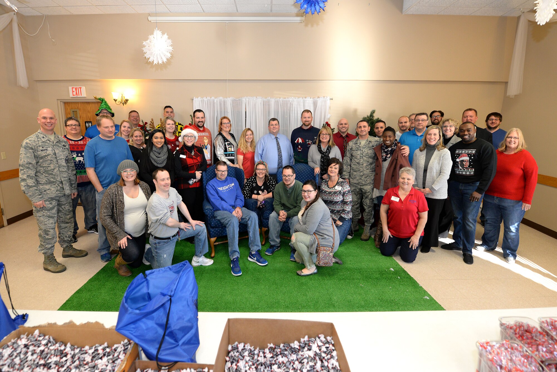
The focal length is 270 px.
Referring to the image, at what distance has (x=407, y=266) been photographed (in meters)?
3.07

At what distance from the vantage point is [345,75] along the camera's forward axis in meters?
5.19

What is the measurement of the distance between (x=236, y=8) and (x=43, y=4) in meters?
3.27

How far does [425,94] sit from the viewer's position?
17.5 ft

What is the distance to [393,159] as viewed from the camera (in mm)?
3447

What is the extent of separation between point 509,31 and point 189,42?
605 cm

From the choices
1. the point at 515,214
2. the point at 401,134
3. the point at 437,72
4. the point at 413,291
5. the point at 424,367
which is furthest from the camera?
the point at 437,72

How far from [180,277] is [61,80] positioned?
234 inches

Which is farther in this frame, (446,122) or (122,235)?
(446,122)

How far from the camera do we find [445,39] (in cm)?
503

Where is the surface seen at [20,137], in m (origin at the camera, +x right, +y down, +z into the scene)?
(-4.56, -0.86, 4.68)

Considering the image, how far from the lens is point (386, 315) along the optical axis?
168 centimetres

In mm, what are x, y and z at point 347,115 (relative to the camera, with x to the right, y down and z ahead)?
(1412, -1438, 5430)

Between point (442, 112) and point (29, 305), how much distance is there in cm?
640

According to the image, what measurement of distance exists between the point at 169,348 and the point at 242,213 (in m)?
2.16

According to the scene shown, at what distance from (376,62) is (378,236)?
3.53 m

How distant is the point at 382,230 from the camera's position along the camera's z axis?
3.49m

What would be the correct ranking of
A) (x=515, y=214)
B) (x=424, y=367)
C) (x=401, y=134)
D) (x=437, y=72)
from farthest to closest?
(x=437, y=72)
(x=401, y=134)
(x=515, y=214)
(x=424, y=367)

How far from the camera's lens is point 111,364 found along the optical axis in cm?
121

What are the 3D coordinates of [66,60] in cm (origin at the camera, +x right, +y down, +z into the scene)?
(-402, -238, 504)

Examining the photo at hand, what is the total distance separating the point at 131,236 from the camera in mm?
2699

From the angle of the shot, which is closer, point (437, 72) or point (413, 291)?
point (413, 291)

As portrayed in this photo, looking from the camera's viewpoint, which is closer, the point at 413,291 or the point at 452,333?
the point at 452,333
